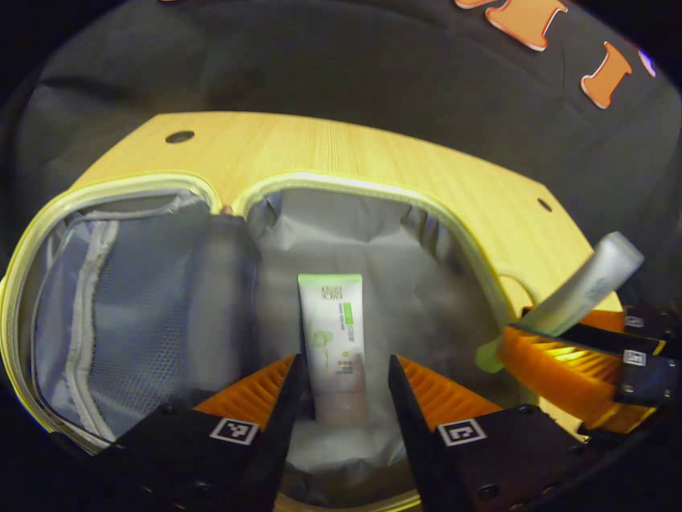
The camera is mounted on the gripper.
11 inches: is the wooden table at x=331, y=150 farther than that from the camera? Format: JSON
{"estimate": true}
10 inches: is the point at x=360, y=120 farther than that from the camera? Format: JSON
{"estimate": true}
4 inches: is the point at x=373, y=308 farther than that from the camera? Format: JSON
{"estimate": true}
10 inches: is the open suitcase at x=154, y=311 farther than that from the camera? Format: JSON
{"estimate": false}
10 inches: is the point at x=290, y=135 farther than that from the camera? Format: JSON
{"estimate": true}
6 inches: is the point at x=263, y=233 farther than that from the camera? Format: JSON
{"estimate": true}
Range to the point at x=238, y=405 (inches)? Format: JSON
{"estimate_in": 3.3}
